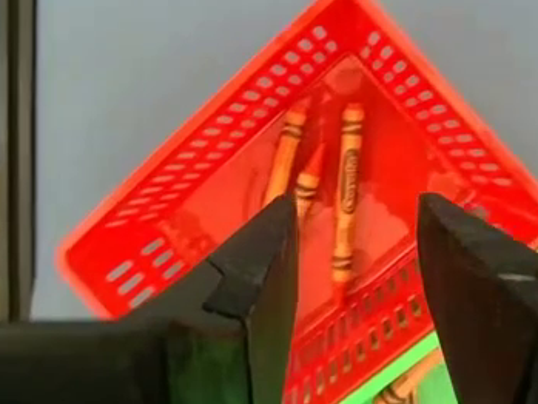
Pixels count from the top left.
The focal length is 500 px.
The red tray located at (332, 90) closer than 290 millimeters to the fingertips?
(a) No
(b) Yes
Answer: (b)
